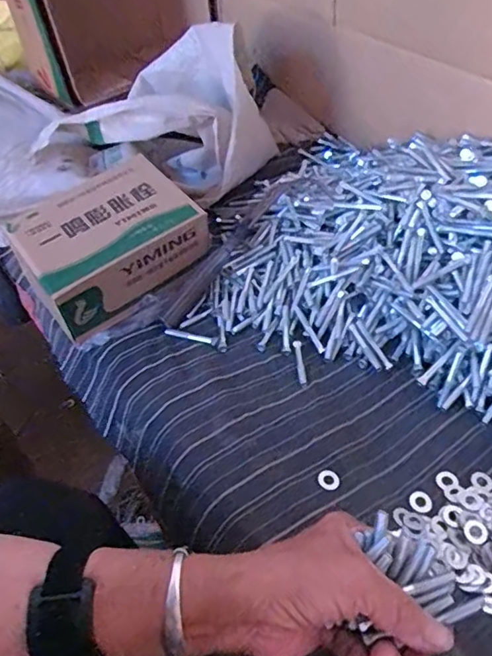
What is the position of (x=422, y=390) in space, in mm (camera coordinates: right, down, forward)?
(163, 57, 498)

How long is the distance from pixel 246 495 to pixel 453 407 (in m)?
0.21

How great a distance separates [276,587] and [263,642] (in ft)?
0.11

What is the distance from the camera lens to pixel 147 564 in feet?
0.98

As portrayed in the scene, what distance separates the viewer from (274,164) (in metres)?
0.76

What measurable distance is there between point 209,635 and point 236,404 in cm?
21.2

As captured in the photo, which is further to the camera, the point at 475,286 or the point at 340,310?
the point at 340,310

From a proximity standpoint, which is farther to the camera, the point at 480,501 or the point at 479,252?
the point at 479,252

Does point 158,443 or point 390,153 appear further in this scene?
point 390,153

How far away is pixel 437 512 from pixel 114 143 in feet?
1.97

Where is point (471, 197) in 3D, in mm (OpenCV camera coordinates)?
(218, -126, 522)

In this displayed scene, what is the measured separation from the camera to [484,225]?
1.689 ft

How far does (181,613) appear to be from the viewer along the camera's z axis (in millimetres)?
288

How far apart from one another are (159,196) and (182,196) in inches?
1.28

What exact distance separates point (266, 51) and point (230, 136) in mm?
359

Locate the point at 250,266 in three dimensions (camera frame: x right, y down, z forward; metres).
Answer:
(0.005, -0.069, 0.593)

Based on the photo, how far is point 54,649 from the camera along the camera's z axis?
0.28 meters

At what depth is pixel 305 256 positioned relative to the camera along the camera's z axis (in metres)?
0.59

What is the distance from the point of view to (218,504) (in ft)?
1.40

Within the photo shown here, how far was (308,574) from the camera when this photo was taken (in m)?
0.29

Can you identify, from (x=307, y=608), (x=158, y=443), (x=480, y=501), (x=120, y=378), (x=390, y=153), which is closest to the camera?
(x=307, y=608)

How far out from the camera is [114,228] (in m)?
0.54

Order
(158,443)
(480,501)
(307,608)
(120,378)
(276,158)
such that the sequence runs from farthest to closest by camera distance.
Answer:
(276,158) → (120,378) → (158,443) → (480,501) → (307,608)
